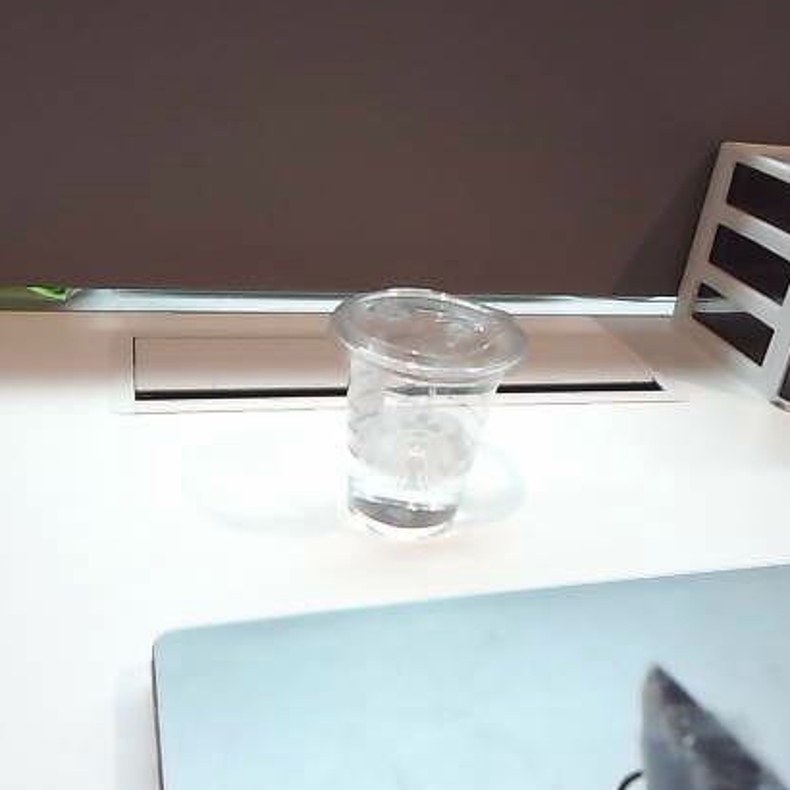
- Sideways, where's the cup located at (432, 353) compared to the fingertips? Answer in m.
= right 0.029
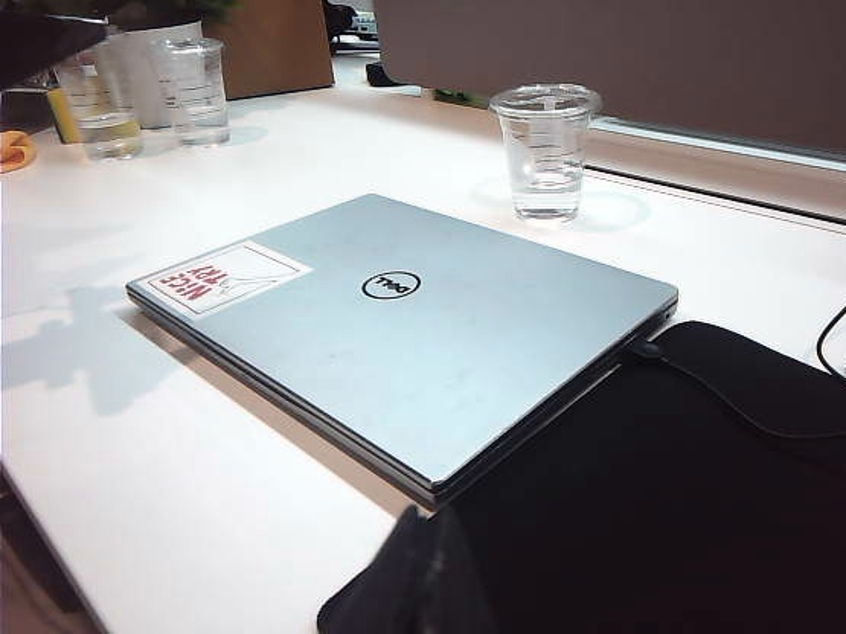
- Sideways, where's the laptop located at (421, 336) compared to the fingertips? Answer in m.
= left 0.043
